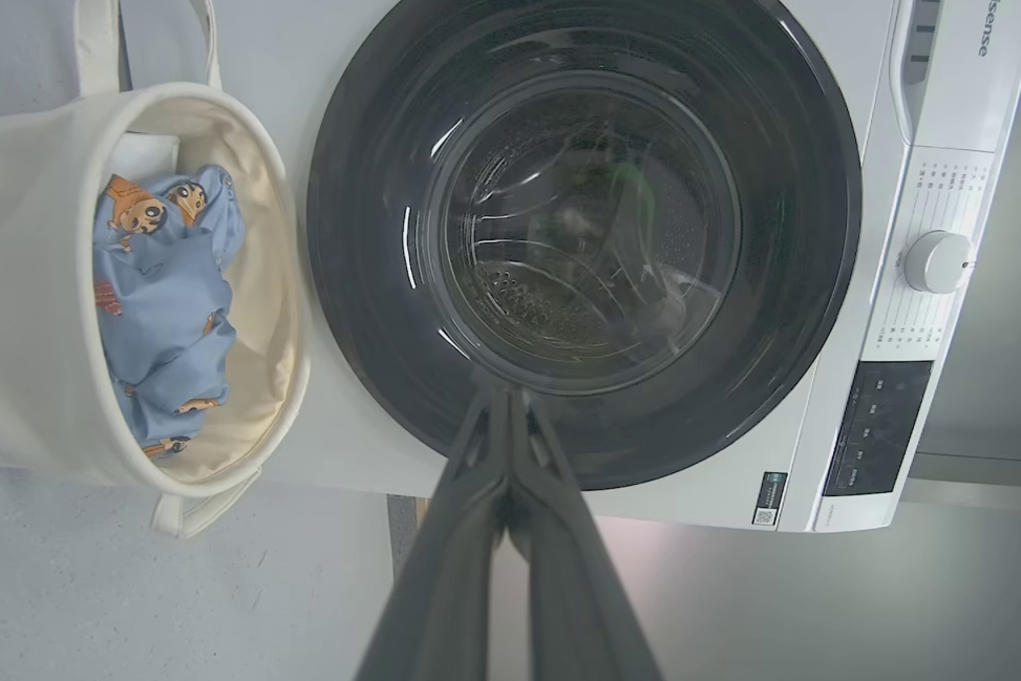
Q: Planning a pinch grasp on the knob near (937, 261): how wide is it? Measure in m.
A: around 0.054 metres
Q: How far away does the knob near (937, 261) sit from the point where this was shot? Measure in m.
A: around 0.450 metres
